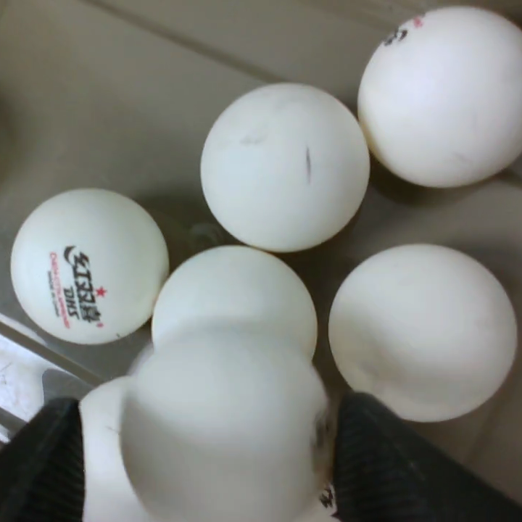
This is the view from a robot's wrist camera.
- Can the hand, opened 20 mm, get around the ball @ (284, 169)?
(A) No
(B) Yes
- (A) No
